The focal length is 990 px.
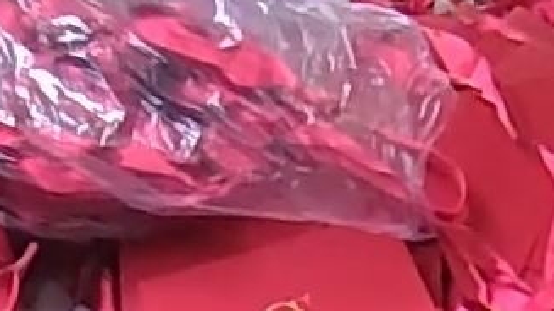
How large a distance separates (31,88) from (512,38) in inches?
14.38

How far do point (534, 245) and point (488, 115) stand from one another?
0.248 ft

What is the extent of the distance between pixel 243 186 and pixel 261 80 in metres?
0.067

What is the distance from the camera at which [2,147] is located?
0.503 m

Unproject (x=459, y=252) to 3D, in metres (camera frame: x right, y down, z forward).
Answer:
(0.095, 0.051, 0.533)

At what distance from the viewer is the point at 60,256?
1.877 feet

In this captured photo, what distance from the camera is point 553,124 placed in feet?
1.944

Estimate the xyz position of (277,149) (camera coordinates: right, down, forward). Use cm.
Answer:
(0.0, -0.3, 54.1)

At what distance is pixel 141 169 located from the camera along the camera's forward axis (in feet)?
1.713

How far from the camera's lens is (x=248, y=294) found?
0.516 m

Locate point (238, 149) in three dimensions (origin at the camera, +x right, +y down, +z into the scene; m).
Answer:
(-0.021, -0.003, 0.539)

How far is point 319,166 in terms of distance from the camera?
0.539 metres

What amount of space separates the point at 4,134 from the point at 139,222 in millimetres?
92

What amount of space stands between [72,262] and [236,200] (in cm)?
11.6

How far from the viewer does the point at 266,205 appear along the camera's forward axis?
531 mm

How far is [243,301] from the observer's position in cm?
51.1

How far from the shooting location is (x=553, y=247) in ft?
1.761

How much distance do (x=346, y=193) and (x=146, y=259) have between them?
116 mm
